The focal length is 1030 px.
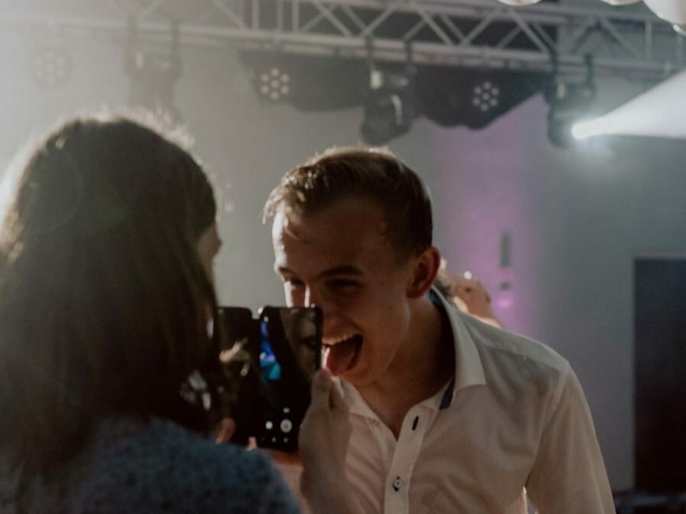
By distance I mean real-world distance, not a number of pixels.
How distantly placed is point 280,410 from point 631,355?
26.6ft

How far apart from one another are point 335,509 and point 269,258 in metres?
7.16

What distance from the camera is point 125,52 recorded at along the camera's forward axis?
7.19m

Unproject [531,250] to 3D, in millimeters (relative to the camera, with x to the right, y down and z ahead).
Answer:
(1617, -57, 8719)

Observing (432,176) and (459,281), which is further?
(432,176)

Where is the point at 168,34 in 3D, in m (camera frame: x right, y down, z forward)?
(-1.22, -1.56, 7.44)

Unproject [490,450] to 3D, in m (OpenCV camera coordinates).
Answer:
(0.24, 0.31, 1.65)

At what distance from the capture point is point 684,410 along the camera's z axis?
8870 millimetres

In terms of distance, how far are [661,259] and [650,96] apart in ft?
4.93

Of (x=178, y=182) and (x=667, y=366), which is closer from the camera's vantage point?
(x=178, y=182)

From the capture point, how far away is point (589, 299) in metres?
8.78

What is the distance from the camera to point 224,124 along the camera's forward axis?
27.1 ft

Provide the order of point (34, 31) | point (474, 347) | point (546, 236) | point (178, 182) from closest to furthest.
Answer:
point (178, 182) → point (474, 347) → point (34, 31) → point (546, 236)

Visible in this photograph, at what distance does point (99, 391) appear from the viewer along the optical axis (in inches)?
35.2

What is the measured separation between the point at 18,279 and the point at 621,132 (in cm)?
838

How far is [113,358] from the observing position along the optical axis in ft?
2.96

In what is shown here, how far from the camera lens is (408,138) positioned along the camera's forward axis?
8.59 metres

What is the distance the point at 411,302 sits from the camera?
1.75 metres

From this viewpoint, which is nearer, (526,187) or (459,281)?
(459,281)

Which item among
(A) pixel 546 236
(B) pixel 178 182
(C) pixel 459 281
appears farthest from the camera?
(A) pixel 546 236

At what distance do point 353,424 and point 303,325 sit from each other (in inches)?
19.8

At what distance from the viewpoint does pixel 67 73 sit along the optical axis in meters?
7.21

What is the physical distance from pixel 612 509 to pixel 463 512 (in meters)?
0.27
